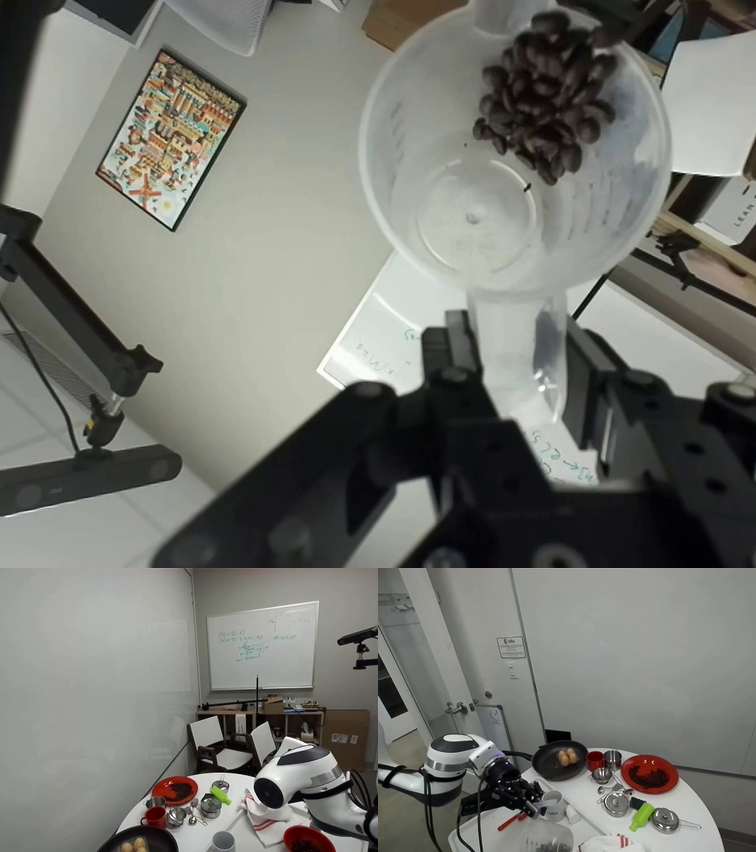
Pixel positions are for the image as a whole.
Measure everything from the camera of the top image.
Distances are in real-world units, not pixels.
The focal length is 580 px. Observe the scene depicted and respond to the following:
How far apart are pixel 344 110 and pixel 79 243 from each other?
179.4cm

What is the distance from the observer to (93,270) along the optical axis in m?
3.336

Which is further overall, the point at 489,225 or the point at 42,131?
the point at 42,131

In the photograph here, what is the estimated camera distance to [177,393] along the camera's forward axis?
123.87 inches

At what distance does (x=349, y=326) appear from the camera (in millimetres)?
2717

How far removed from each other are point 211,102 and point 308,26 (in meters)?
0.655

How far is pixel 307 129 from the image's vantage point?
2.753m

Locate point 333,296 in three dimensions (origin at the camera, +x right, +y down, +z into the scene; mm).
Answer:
(-213, 58, 2741)

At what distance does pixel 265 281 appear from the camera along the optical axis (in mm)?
2880

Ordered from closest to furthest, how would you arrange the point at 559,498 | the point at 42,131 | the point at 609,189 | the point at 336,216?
the point at 559,498
the point at 609,189
the point at 336,216
the point at 42,131

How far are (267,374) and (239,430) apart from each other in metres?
0.363

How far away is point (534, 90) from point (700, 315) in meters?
2.210

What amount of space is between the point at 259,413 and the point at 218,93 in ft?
5.345

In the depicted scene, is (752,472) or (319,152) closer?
(752,472)

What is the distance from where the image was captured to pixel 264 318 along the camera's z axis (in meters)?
2.898

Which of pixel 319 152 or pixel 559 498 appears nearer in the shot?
pixel 559 498

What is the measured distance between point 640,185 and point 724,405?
6.5cm

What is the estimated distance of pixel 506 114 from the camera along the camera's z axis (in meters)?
0.169

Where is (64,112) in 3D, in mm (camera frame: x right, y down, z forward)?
(-1665, -914, 3144)

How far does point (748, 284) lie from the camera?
152.5 cm

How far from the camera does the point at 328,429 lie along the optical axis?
108 millimetres

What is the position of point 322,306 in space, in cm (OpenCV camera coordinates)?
(-26.4, 11.1, 276.5)

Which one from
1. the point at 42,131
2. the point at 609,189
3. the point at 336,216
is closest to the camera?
the point at 609,189
